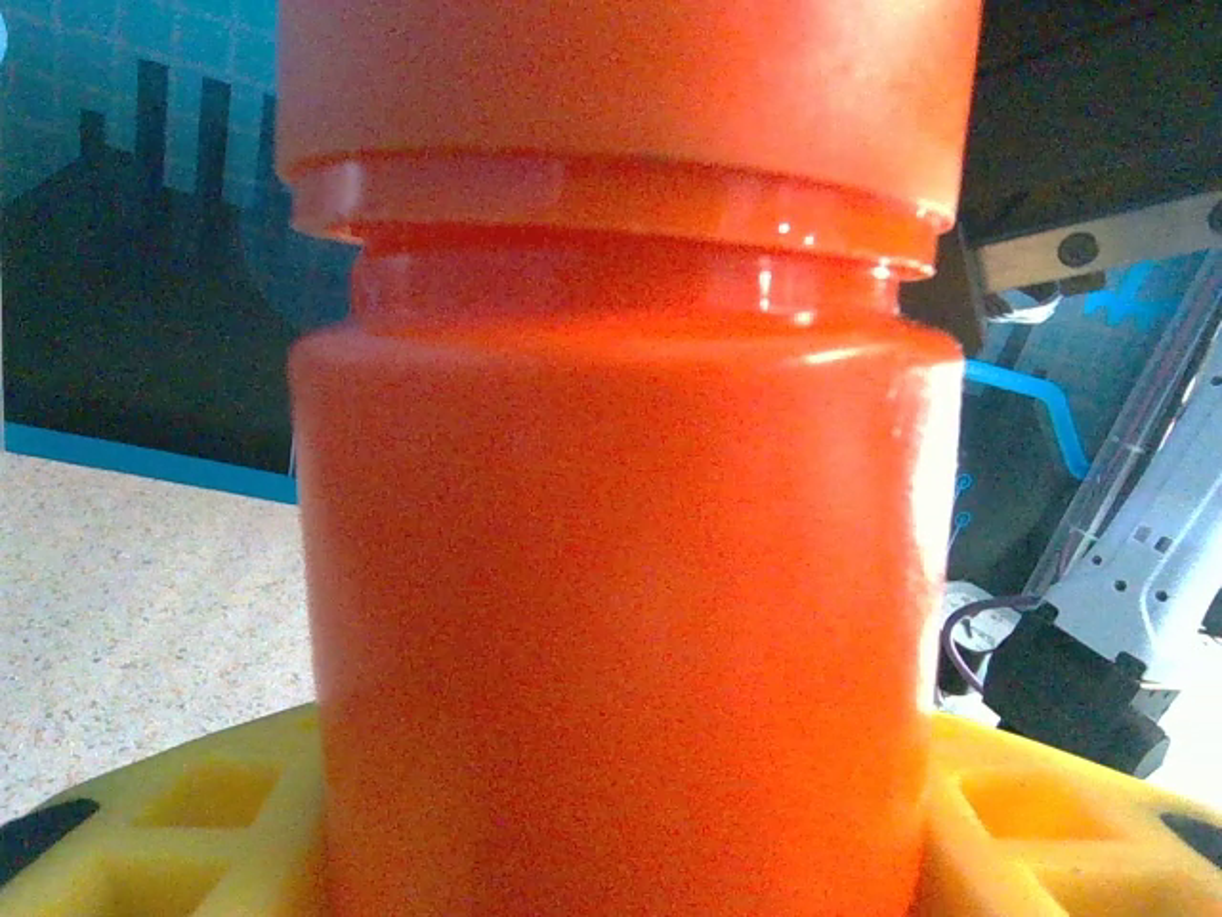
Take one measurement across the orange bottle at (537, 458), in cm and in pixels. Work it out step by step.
Physical size ≈ 5.2 cm
Edge pixels: (300, 458), (953, 458)
Size in the image = 953 - 300 = 653 px
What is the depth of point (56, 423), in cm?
62.3
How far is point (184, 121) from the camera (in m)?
0.55
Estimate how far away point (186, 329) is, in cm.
60.4
